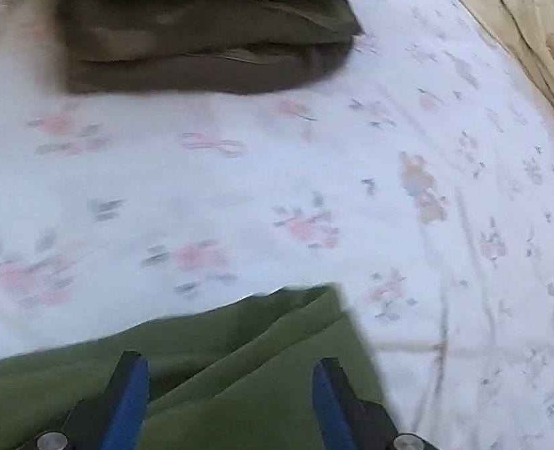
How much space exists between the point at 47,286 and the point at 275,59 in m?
0.254

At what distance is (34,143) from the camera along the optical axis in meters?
0.230

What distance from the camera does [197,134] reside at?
290 mm

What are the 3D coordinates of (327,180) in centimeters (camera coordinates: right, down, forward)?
(4.0, -3.6, 32.7)

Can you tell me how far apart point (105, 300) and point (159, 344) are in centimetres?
4.2

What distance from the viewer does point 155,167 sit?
0.264 meters

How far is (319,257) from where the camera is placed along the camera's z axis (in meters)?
0.293

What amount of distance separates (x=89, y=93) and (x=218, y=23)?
11.3 centimetres

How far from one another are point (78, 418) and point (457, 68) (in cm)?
59.6

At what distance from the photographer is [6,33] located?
9.55 inches

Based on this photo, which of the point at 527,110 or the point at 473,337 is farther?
the point at 527,110

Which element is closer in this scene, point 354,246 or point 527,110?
point 354,246

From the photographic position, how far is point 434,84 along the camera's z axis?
1.519 ft

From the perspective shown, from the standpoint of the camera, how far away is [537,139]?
21.62 inches

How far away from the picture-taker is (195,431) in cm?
13.7

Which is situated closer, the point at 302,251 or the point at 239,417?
the point at 239,417

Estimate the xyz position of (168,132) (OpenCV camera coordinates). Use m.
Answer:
(-0.076, -0.067, 0.280)

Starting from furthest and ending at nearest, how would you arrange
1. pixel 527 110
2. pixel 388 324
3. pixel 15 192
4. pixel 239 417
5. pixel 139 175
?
pixel 527 110 > pixel 388 324 > pixel 139 175 > pixel 15 192 > pixel 239 417

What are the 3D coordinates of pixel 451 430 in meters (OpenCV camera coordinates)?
(0.148, 0.163, 0.286)

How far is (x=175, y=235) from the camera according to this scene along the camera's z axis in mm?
250

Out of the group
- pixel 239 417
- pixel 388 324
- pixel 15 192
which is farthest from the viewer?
pixel 388 324

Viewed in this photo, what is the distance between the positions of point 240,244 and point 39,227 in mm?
128

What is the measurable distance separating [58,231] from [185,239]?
7.9 centimetres
